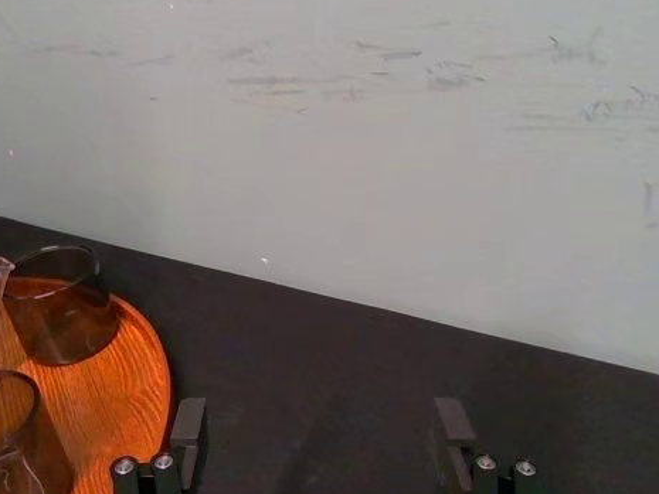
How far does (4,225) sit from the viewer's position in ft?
1.958

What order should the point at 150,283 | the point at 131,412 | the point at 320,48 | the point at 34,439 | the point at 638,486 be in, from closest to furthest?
the point at 34,439 → the point at 638,486 → the point at 131,412 → the point at 320,48 → the point at 150,283

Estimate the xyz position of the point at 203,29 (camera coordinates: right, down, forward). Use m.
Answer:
(-0.089, -0.154, 0.389)

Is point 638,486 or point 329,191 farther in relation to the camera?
point 329,191

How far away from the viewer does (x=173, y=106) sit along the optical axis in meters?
0.433

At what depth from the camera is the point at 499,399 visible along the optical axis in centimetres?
33.7

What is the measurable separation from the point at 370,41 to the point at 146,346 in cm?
25.3

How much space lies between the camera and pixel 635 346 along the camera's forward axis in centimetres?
36.1

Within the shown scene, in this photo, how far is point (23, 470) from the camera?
245 millimetres

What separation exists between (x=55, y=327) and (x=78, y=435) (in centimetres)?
7.6

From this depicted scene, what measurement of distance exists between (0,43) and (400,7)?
0.377m

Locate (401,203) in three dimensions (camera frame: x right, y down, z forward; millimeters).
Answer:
(49, -30, 387)

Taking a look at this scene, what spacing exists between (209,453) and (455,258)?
0.671ft

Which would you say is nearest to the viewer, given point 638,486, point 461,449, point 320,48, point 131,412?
point 461,449

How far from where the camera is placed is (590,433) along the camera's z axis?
31.2cm

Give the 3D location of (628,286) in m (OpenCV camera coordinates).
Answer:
(0.181, 0.024, 0.347)

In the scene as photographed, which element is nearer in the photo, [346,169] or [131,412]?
[131,412]

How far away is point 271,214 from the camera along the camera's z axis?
17.31 inches

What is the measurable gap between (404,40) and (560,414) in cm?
23.7

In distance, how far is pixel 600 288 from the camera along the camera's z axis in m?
0.354

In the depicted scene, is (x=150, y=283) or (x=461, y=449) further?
(x=150, y=283)

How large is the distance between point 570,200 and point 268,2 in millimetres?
226

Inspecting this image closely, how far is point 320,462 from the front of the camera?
301mm
